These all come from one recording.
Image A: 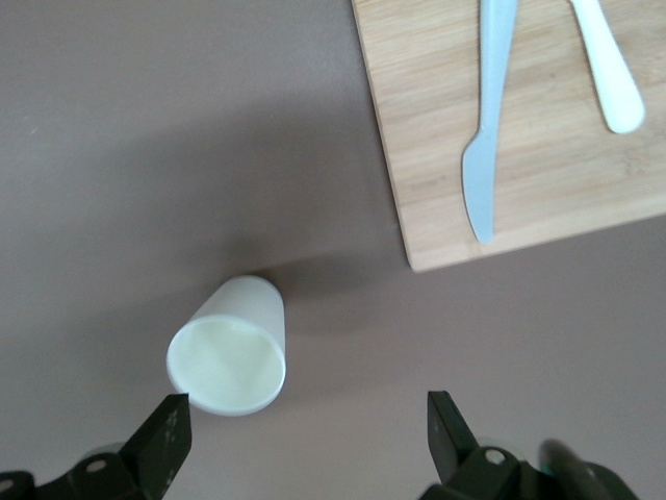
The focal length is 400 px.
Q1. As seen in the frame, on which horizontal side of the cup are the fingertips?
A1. right

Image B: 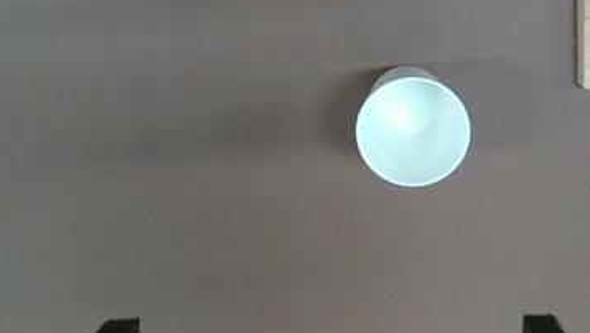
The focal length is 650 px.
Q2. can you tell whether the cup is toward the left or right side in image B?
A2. right

